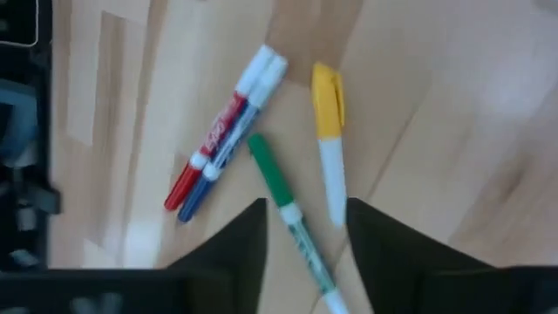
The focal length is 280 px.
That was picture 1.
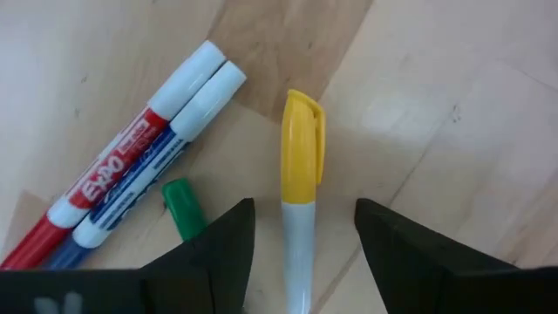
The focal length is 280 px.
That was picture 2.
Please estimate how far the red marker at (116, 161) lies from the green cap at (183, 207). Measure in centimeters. Approximately 2.7 centimeters
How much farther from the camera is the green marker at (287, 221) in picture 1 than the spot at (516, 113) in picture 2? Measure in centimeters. 7.7 centimeters
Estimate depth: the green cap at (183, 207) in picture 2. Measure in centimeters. Approximately 10.0 centimeters
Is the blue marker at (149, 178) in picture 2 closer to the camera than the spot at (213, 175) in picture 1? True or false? True
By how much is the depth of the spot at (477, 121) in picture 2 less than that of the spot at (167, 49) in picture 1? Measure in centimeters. 9.2 centimeters
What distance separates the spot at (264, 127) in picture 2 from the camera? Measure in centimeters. Approximately 9.9 centimeters
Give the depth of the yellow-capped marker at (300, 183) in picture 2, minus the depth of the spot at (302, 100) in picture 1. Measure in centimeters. -6.7 centimeters
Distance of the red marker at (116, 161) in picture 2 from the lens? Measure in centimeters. Approximately 9.6 centimeters
